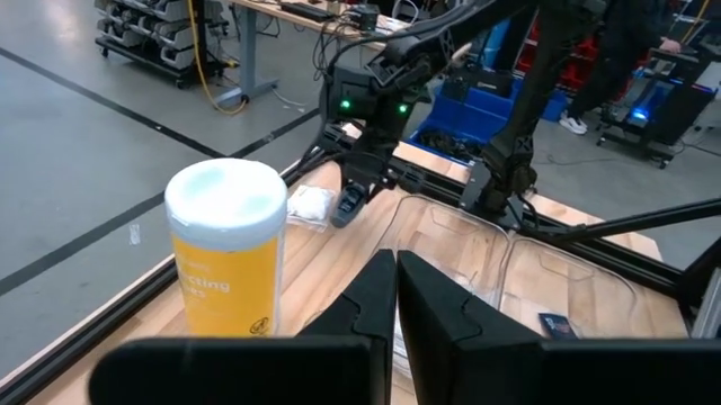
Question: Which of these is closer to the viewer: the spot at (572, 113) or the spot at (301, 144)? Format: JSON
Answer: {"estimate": "spot at (301, 144)"}

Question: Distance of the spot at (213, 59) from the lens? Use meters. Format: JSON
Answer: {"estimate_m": 2.91}

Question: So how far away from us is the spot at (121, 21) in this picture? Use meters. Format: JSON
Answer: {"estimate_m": 2.69}

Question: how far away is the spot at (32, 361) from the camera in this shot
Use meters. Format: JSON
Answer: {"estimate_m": 0.36}

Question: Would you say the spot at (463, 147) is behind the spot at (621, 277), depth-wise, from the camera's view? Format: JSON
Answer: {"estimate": true}

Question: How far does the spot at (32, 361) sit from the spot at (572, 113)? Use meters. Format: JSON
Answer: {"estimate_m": 4.34}

